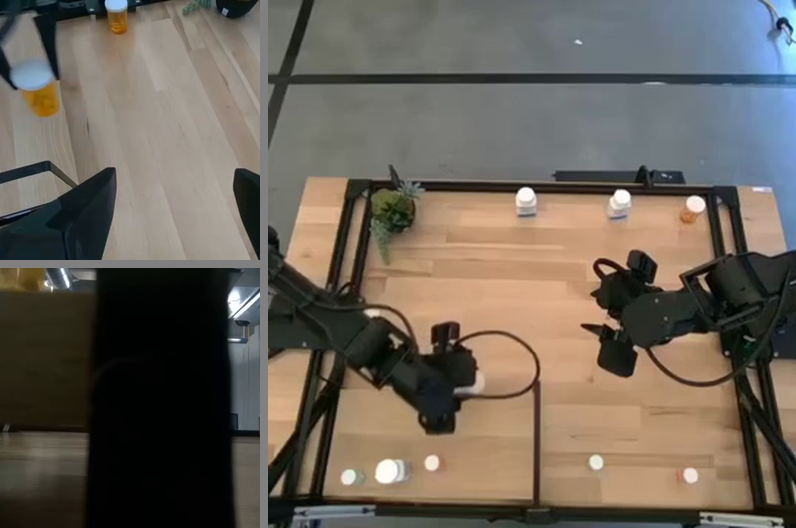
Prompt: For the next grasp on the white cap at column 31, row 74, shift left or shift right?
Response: left

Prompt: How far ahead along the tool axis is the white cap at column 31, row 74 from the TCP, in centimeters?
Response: 18.9 cm

